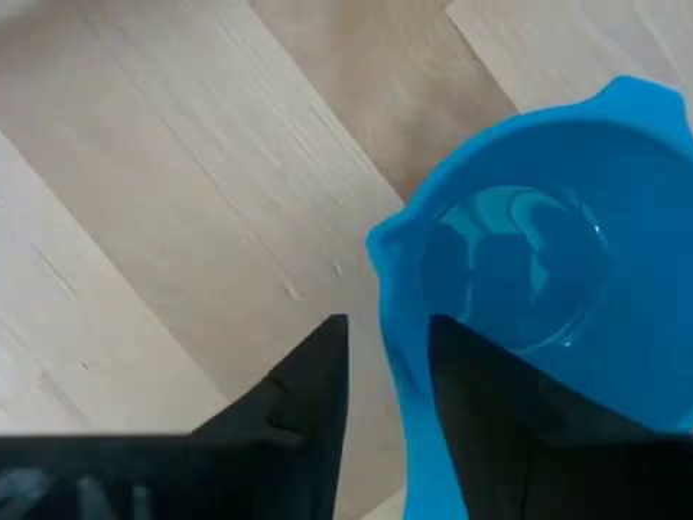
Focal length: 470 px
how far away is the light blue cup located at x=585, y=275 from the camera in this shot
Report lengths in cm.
15.2 cm, roughly.
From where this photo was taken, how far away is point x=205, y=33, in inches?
Around 6.1 in.
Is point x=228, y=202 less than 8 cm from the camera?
no
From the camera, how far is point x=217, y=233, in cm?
Looks like 16.4 cm.
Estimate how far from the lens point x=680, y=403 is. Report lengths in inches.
It's roughly 4.3 in from the lens.
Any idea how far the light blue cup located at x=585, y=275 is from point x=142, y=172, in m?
They're about 0.153 m apart.
